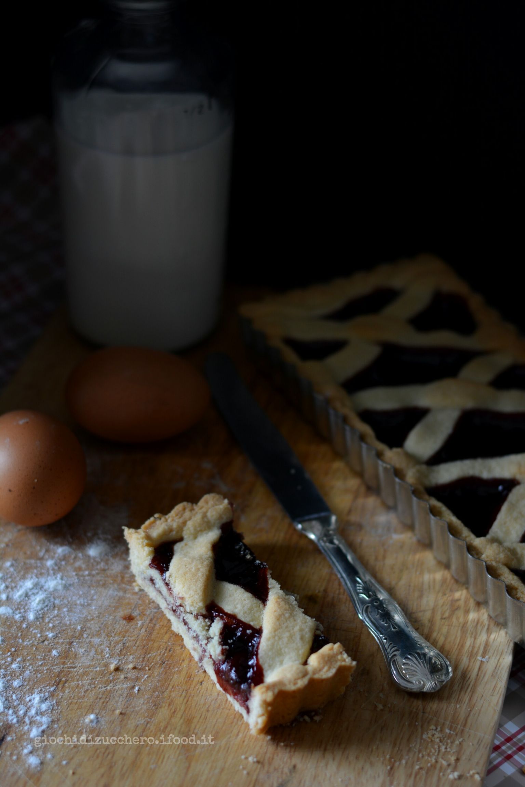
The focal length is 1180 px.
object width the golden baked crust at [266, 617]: 3.7 cm.
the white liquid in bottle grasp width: 6.7 cm.
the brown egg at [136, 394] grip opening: 3.8 cm.
